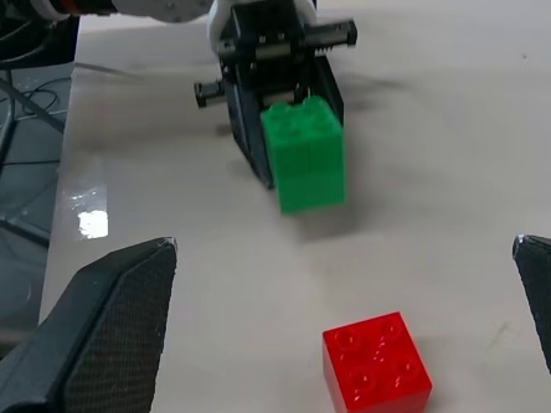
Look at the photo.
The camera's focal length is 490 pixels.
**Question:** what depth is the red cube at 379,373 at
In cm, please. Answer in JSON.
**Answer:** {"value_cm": 16.9}

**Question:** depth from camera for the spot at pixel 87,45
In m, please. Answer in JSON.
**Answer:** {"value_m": 0.406}

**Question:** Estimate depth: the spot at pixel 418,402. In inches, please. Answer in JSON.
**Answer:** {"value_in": 6.7}

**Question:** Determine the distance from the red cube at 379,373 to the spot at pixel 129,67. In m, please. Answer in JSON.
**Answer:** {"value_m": 0.304}

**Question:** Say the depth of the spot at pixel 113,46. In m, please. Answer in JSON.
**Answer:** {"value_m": 0.401}

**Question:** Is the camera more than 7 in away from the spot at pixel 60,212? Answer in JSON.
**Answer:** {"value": true}

